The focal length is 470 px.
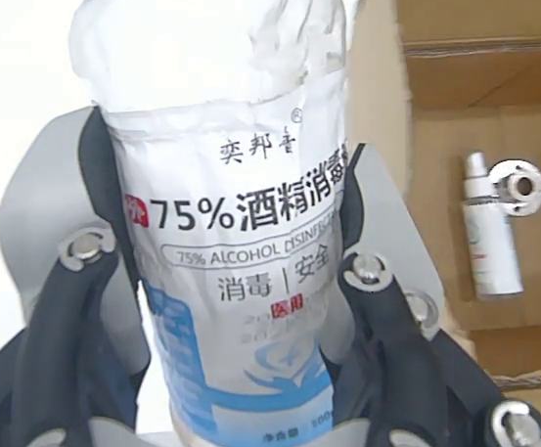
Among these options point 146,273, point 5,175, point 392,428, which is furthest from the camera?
point 5,175

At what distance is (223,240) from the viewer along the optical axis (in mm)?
104

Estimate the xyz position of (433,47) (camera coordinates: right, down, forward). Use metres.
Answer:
(0.117, -0.125, 0.326)

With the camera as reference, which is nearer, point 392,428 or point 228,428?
point 392,428

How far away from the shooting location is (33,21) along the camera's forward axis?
0.475 meters

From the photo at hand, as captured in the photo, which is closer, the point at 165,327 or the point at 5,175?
the point at 165,327

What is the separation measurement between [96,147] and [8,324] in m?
0.436

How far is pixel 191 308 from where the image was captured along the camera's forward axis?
4.52 inches

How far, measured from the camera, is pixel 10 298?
464 millimetres

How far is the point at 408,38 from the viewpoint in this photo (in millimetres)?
318

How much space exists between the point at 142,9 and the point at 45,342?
0.205 feet

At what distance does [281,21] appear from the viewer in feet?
0.295

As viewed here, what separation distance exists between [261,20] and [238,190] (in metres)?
0.035

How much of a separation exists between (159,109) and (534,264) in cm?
48.7

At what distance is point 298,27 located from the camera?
0.303 ft

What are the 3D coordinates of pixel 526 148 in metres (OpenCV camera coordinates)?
(0.262, -0.077, 0.487)

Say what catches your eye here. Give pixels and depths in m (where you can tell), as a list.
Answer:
- clear plastic bottle [210, 95]
- small white spray bottle [490, 233]: 0.448 m

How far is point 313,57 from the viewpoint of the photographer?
0.313ft
